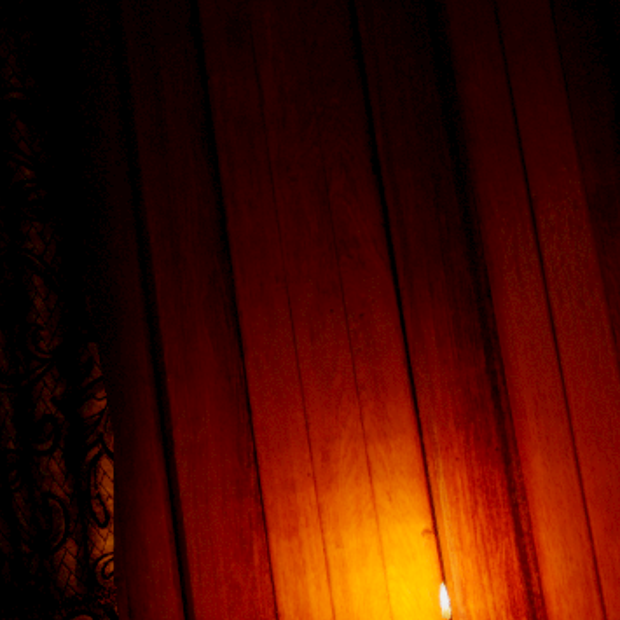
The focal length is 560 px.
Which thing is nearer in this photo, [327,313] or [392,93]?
[327,313]

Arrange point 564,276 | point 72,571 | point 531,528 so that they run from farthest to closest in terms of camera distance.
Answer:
point 564,276, point 531,528, point 72,571

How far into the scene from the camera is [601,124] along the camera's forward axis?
1.20m

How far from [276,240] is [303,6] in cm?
46

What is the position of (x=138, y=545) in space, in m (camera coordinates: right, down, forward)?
(-0.31, 0.43, 0.93)

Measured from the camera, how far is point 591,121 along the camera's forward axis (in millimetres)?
1196

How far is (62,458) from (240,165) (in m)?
0.64

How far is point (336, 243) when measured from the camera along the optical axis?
109cm

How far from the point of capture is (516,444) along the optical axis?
1.04 meters

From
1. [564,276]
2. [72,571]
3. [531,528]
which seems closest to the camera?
[72,571]

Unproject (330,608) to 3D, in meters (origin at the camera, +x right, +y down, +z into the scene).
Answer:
(0.04, 0.53, 0.94)

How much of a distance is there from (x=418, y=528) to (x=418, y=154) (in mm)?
688

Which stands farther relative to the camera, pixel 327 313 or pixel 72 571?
pixel 327 313

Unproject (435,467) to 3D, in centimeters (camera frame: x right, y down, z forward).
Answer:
(22, 29, 102)

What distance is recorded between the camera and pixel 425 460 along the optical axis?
102 cm

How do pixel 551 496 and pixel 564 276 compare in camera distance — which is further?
pixel 564 276

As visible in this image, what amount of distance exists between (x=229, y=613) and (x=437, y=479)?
443mm

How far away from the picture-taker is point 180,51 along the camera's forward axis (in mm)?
1149

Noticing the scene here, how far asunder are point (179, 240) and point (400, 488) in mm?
613

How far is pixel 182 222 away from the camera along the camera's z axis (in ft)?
3.52

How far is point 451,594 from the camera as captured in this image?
97 cm

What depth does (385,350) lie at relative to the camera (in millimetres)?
1058

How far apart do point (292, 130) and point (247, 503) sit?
2.32ft
